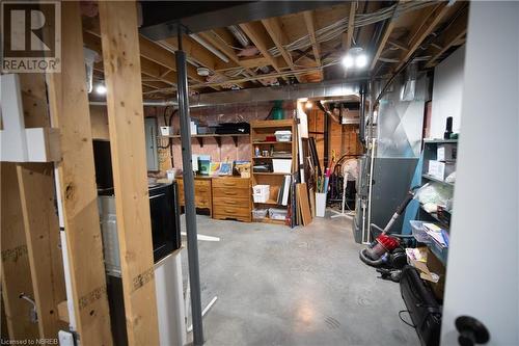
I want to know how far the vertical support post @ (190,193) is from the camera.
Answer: About 171 cm
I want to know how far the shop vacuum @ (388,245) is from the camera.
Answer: About 270 cm
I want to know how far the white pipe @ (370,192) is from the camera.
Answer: About 316 cm
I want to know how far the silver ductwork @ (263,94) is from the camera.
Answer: About 378 cm
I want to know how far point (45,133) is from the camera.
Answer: About 119 cm
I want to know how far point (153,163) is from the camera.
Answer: About 505 cm
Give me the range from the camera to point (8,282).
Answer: About 151 cm
